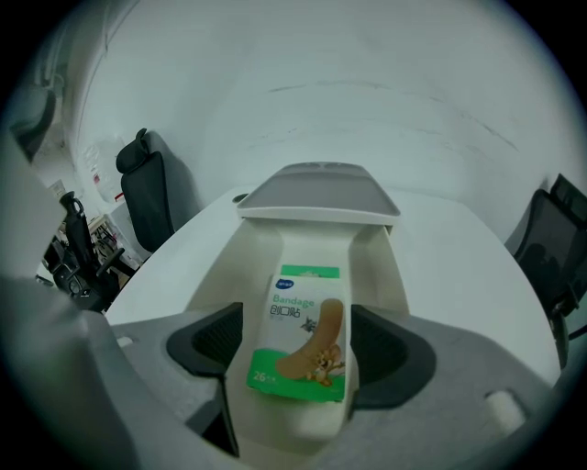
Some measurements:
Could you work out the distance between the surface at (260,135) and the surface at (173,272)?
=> About 45.6cm apart.
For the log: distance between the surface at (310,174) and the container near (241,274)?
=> Around 20.8cm, point to point.
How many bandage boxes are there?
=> Just one
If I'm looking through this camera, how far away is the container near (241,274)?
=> The depth is 16.5cm.
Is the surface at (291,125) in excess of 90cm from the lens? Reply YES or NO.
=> NO
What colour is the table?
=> White
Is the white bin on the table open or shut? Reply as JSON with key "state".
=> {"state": "open"}
